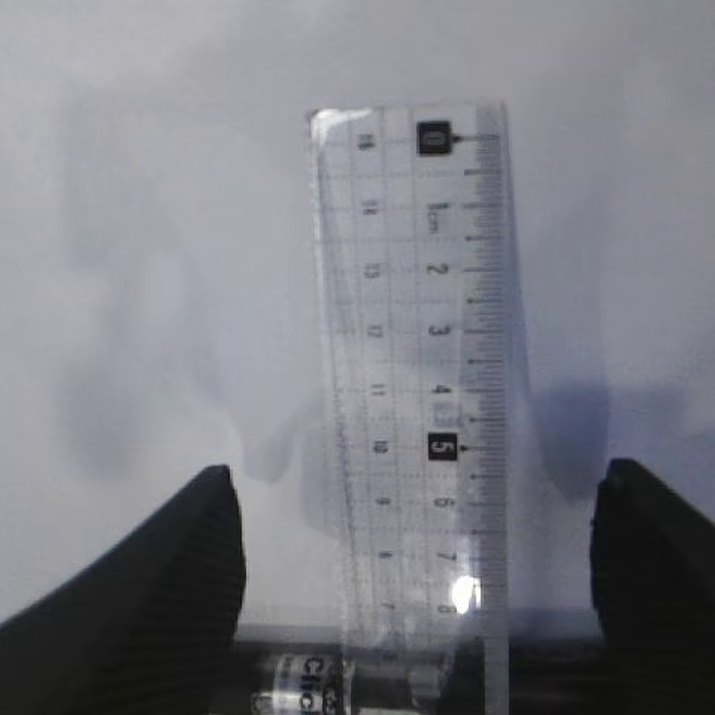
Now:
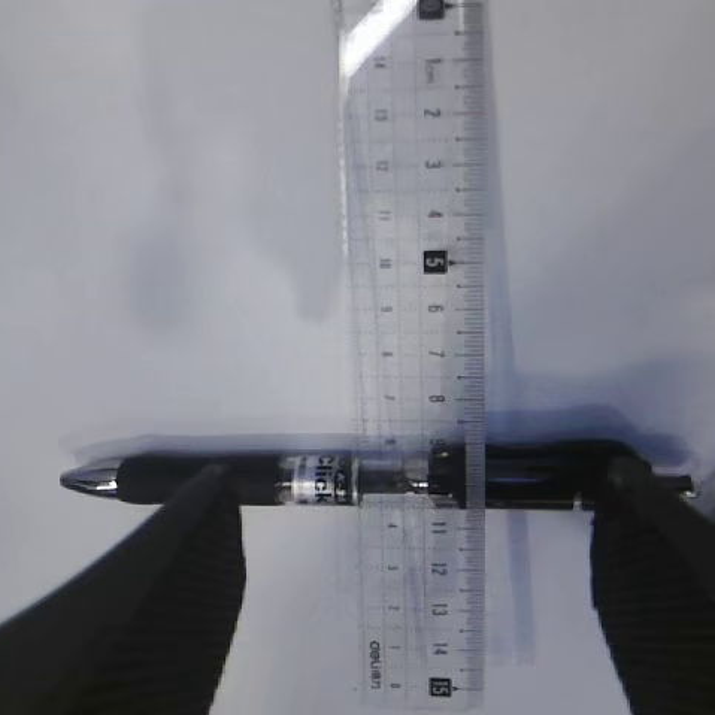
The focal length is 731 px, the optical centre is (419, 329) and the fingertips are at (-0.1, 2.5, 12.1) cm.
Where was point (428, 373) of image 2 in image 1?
[436, 579]
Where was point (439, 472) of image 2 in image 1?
[451, 693]
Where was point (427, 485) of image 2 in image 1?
[436, 705]
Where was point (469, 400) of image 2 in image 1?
[488, 613]
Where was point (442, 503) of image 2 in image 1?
out of view
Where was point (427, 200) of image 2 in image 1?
[432, 373]
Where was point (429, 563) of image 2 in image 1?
out of view
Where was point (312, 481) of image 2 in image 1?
[297, 695]
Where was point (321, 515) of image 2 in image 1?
out of view
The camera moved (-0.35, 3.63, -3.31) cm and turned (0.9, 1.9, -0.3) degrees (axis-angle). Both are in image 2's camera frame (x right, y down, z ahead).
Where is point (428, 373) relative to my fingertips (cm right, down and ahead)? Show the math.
In image 1: (436, 579)
Lens distortion: small
With the camera's turn undone = (436, 579) rotated by (-0.9, -1.9, 0.3) degrees = (410, 592)
Disparity in y = 592 - 373 = 219 px
Pixels from centre = 592 - 329 = 263 px
Depth = (focal length * move down - pixels from centre * move ahead) / disparity = (731 * 3.63 - 263 * (-3.31)) / 219 = (2653.53 - (-870.53)) / 219 = 3524.06 / 219 = 16.1 cm
Right of the camera = (x - centre x) * depth / focal length = (428 - 419) * 16.1 / 731 = 0.2 cm
Down from the camera = (y - centre y) * depth / focal length = (373 - 329) * 16.1 / 731 = 1.0 cm
From the fingertips = (right, down, depth) - fingertips = (0.2, 1.0, 16.1) - (-0.1, 2.5, 12.1) = (0.3, -1.5, 4.0) cm
Is that point where the fingertips would close? no
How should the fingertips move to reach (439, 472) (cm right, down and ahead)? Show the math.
In image 1: (451, 693)
Lens distortion: small
With the camera's turn undone = (451, 693) rotated by (-0.9, -1.9, 0.3) degrees = (425, 707)
Disparity in y = 707 - 472 = 235 px
Pixels from centre = 707 - 329 = 378 px
Depth = (focal length * move down - pixels from centre * move ahead) / disparity = (731 * 3.63 - 378 * (-3.31)) / 235 = (2653.53 - (-1251.18)) / 235 = 3904.71 / 235 = 16.6 cm
Right of the camera = (x - centre x) * depth / focal length = (439 - 419) * 16.6 / 731 = 0.5 cm
Down from the camera = (y - centre y) * depth / focal length = (472 - 329) * 16.6 / 731 = 3.2 cm
From the fingertips = (right, down, depth) - fingertips = (0.5, 3.2, 16.6) - (-0.1, 2.5, 12.1) = (0.6, 0.7, 4.5) cm
Is that point where the fingertips would close? no
